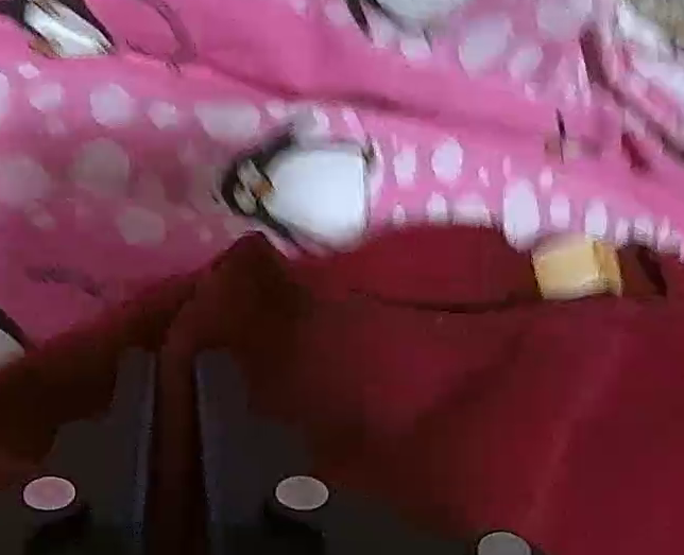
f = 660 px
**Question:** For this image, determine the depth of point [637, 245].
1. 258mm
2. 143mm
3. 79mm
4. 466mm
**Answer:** 1

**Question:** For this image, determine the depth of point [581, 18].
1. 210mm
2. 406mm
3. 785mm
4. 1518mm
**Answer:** 1

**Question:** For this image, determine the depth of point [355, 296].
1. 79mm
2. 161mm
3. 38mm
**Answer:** 2

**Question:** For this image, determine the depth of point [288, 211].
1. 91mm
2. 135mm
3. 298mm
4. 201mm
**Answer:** 4

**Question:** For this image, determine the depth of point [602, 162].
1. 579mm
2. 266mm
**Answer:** 2

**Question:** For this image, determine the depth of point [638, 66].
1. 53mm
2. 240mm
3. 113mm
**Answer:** 2

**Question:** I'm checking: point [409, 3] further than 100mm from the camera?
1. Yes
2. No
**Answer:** 1

